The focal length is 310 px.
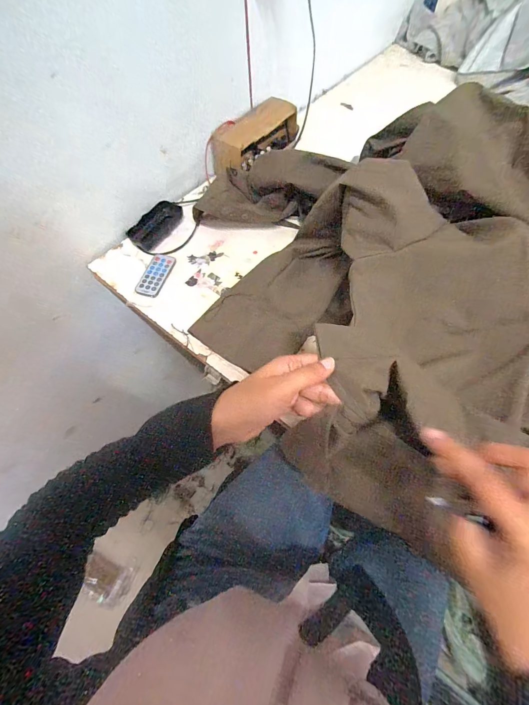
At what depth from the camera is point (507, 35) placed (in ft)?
2.21

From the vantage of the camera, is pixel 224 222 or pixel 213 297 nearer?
pixel 213 297

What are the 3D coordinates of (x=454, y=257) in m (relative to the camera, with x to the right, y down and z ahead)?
(0.229, -0.115, 0.369)

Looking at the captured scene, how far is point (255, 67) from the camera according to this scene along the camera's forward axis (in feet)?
1.83

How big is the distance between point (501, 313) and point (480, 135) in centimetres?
23.6

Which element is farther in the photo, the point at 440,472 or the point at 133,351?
the point at 133,351

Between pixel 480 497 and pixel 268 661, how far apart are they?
0.19m

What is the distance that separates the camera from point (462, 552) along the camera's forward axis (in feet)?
0.71

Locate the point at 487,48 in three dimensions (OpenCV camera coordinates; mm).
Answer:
(509, -693, 697)

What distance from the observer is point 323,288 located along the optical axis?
45.1 cm

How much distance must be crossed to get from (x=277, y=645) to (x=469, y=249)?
0.44 metres

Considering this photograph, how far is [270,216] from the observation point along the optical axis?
21.49 inches

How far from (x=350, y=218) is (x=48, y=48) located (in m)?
0.40

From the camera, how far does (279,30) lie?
1.824ft

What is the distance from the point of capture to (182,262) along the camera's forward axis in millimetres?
519

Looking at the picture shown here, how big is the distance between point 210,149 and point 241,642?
0.70 meters

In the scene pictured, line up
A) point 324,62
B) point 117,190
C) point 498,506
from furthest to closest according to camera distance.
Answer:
1. point 324,62
2. point 117,190
3. point 498,506

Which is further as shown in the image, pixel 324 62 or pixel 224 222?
pixel 324 62

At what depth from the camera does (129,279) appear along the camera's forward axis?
50.8 centimetres

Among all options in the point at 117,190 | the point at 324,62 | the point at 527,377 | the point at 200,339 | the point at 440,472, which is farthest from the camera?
the point at 324,62

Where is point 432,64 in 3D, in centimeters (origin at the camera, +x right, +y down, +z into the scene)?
(42.8, -73.3, 77.8)

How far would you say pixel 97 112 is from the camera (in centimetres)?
42.8

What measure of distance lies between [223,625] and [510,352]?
1.291ft
